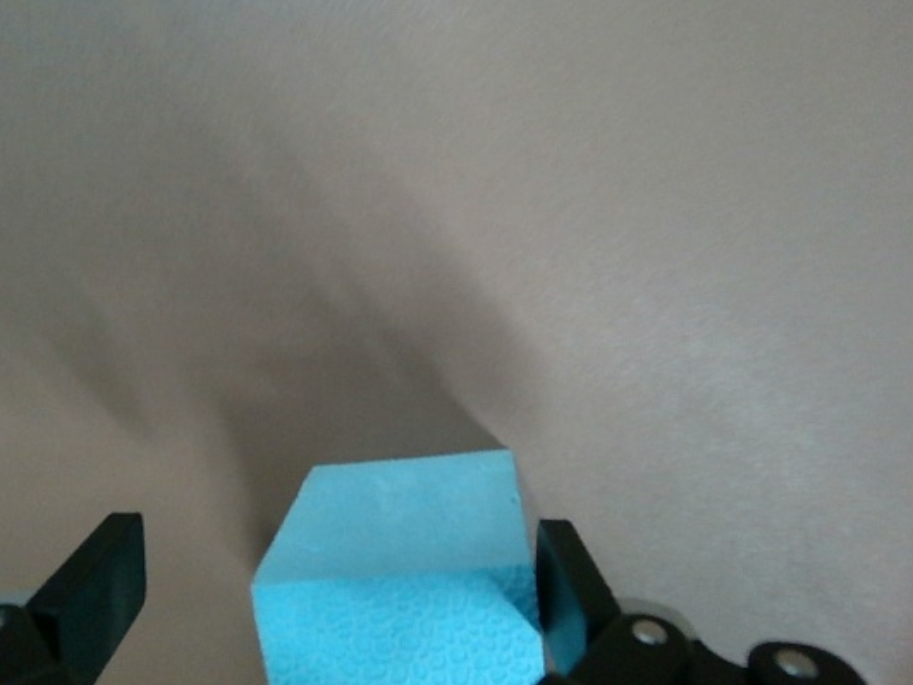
Horizontal alignment with the light blue block located at (404, 586) requires moving which way, left or right?
Right

